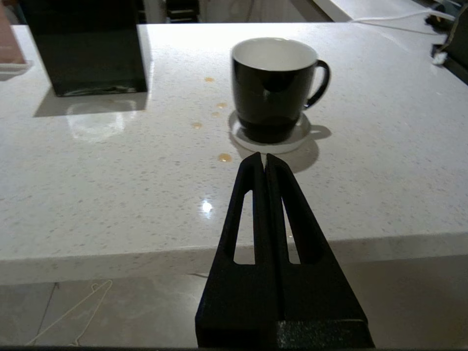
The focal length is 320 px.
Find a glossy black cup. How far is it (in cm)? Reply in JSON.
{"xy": [265, 74], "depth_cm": 31.4}
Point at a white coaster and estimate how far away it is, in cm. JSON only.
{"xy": [286, 146], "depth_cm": 37.1}
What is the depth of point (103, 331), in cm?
109.3
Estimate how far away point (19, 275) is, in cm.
27.6
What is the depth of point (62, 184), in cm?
33.5
